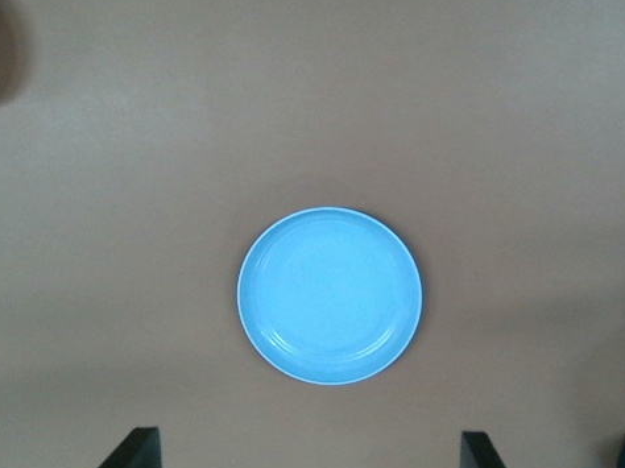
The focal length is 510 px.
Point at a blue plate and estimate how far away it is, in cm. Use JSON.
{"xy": [328, 295], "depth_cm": 56.6}
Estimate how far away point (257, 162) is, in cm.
54.5
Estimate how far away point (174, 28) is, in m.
0.52
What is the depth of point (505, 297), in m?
0.57
